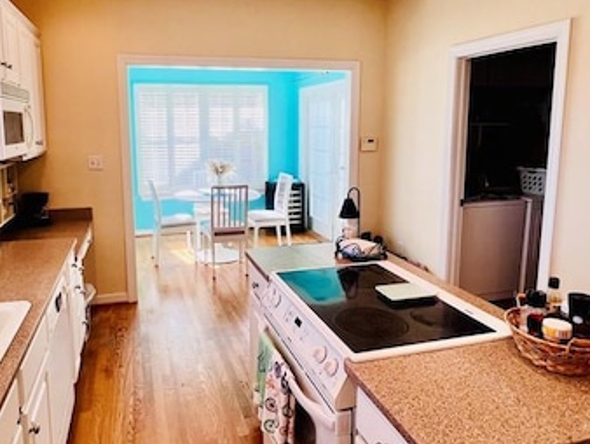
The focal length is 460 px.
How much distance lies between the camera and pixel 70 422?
230 centimetres

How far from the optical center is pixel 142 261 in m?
5.11

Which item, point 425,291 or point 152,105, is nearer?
point 425,291

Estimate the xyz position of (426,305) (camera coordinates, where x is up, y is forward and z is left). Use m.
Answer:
(-0.28, 1.73, -0.45)

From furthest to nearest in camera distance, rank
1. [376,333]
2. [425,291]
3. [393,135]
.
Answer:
[393,135] → [425,291] → [376,333]

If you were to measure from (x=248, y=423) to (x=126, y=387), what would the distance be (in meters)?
0.79

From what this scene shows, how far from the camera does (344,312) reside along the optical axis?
5.30ft

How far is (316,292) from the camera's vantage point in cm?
179

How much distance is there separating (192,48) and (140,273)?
2.37 metres

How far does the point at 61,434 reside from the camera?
2.00 metres

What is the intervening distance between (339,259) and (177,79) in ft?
15.7

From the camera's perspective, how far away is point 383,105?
4191 mm

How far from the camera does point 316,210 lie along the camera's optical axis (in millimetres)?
6183

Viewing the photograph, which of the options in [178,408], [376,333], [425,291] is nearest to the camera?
[376,333]

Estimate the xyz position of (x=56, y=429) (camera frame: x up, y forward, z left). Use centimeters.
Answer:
(-84, 188, 98)

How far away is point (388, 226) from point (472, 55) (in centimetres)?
166

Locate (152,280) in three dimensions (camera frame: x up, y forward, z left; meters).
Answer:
(-0.55, 4.48, 1.42)

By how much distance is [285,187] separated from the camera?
555 cm

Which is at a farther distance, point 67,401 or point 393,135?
point 393,135

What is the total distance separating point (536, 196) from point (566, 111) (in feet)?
4.51

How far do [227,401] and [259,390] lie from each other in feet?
2.29

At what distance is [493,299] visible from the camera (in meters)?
4.07

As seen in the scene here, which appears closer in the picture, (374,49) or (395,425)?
(395,425)
